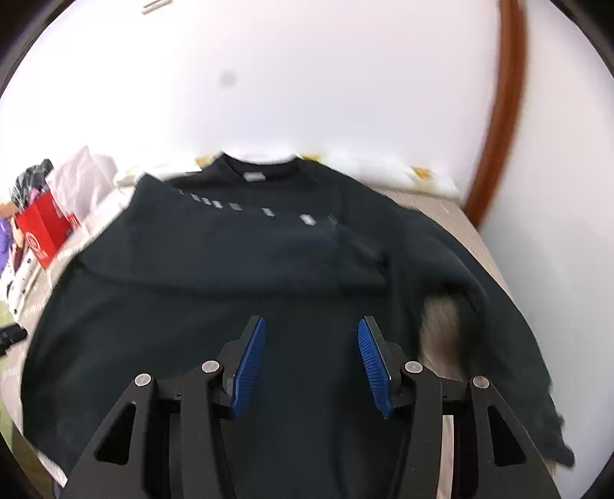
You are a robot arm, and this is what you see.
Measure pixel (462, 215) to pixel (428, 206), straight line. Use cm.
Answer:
9.4cm.
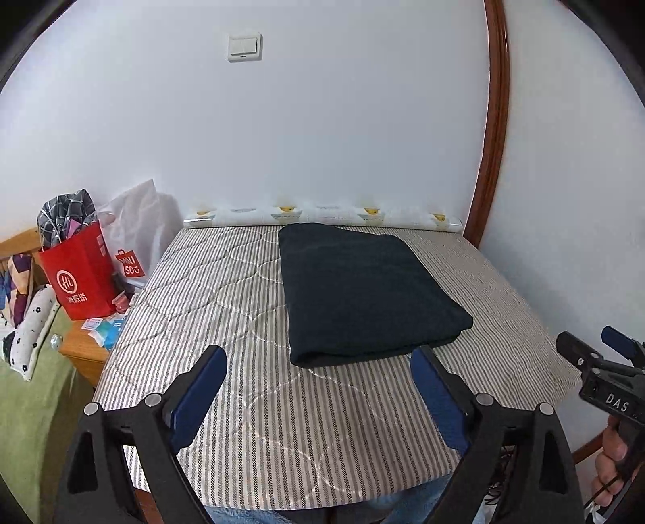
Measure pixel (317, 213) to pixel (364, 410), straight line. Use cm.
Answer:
53.8cm.
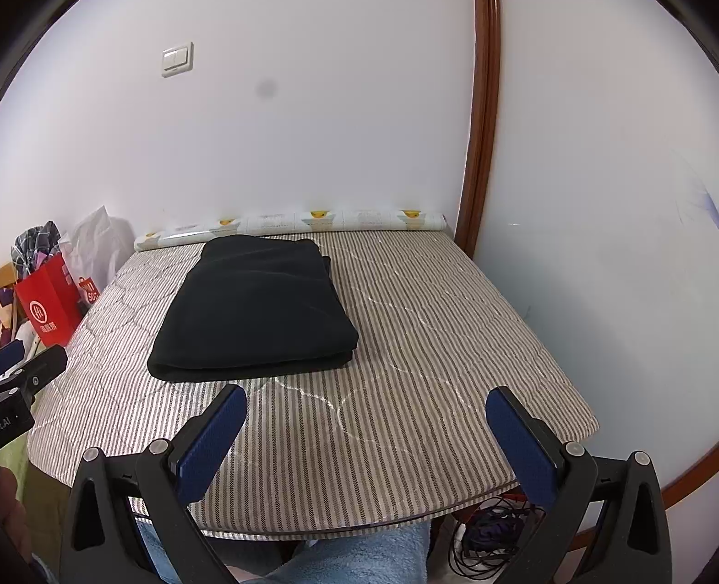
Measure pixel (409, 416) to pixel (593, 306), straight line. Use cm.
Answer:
40.3cm.
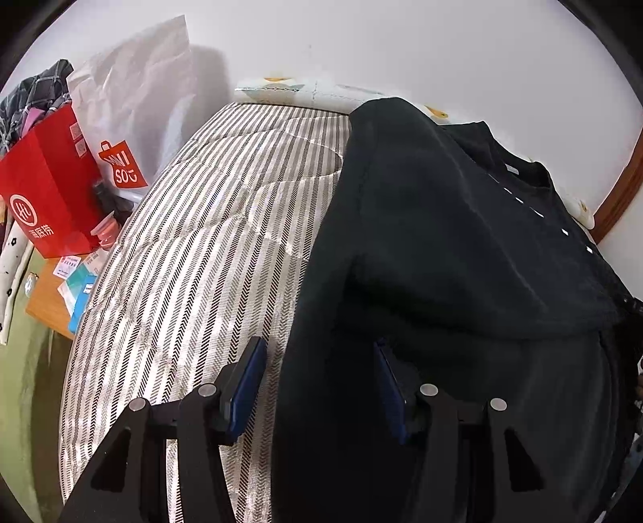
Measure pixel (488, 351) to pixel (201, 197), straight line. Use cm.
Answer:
23.5cm.
